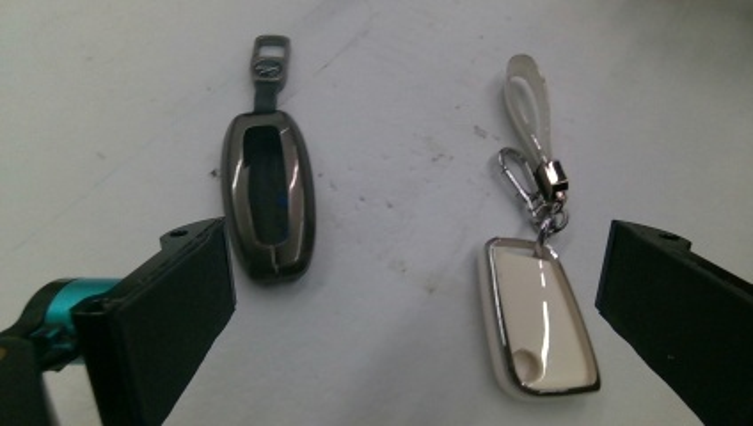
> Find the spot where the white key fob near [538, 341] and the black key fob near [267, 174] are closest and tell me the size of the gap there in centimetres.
roughly 7 centimetres
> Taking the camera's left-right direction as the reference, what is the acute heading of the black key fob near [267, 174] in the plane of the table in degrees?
roughly 80 degrees
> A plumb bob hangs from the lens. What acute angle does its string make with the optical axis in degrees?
roughly 28 degrees
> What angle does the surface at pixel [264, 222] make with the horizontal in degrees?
roughly 4 degrees
